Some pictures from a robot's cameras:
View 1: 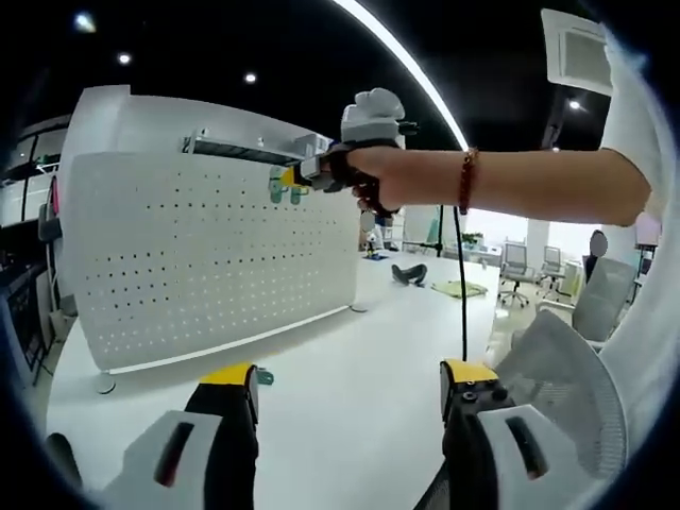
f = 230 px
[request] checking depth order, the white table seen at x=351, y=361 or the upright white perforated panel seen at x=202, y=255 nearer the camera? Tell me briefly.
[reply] The upright white perforated panel is closest.
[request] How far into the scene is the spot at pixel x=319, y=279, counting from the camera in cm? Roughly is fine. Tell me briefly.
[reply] Roughly 58cm from the viewpoint.
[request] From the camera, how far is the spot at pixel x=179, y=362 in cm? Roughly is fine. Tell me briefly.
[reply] Estimated at 30cm.
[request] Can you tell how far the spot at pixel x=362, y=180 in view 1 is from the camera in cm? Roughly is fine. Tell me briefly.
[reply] The depth is 26cm.
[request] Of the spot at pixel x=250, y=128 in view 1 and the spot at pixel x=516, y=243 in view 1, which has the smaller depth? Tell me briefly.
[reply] The spot at pixel x=250, y=128 in view 1 is in front.
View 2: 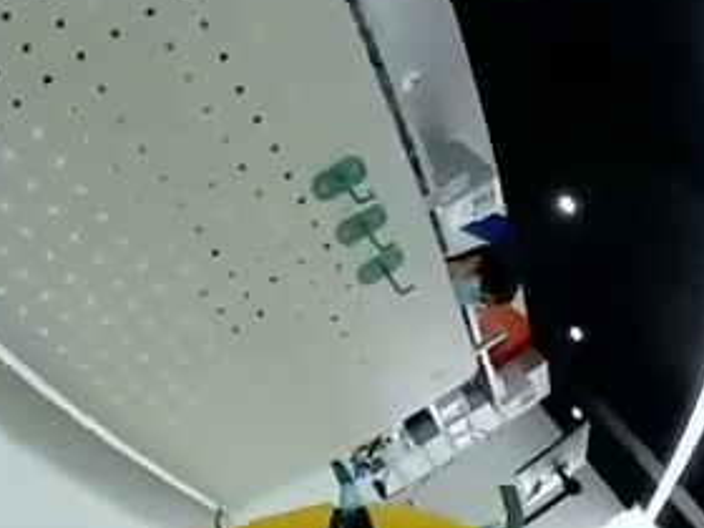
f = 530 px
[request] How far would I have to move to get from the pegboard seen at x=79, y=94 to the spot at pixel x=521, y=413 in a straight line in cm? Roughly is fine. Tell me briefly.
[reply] 533cm or so.
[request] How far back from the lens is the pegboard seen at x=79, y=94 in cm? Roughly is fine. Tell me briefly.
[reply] I'd say 29cm.
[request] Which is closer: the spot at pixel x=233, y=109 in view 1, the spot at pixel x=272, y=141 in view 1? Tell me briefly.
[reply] The spot at pixel x=233, y=109 in view 1 is nearer the lens.
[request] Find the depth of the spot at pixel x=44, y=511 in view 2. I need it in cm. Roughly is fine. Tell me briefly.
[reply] Its depth is about 31cm.
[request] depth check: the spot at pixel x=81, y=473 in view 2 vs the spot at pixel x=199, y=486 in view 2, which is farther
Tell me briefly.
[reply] I think the spot at pixel x=199, y=486 in view 2.
